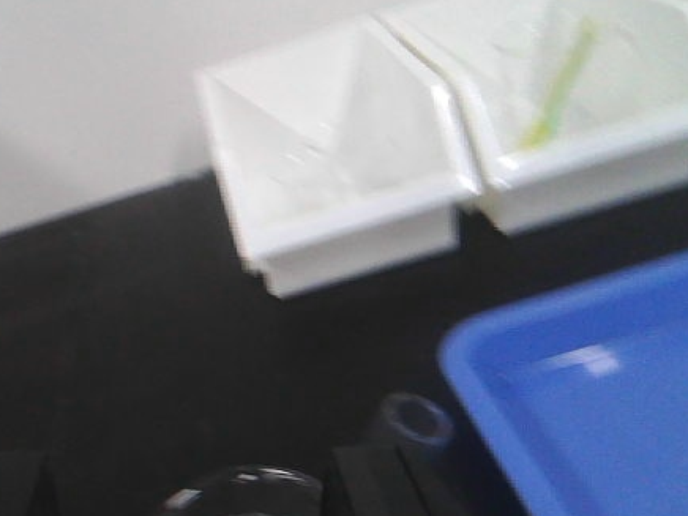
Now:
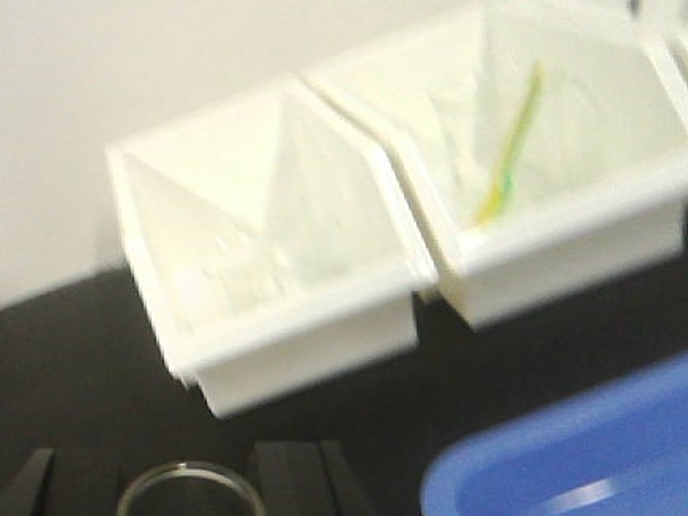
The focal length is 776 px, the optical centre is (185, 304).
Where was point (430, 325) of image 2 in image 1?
[468, 232]
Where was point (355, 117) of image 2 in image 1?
[422, 51]
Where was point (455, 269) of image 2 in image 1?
[496, 184]
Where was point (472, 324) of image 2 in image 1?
[506, 231]
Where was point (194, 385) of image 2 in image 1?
[258, 273]
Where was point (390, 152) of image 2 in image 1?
[452, 86]
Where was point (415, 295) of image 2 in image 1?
[458, 207]
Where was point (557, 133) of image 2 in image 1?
[602, 77]
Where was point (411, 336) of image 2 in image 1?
[451, 240]
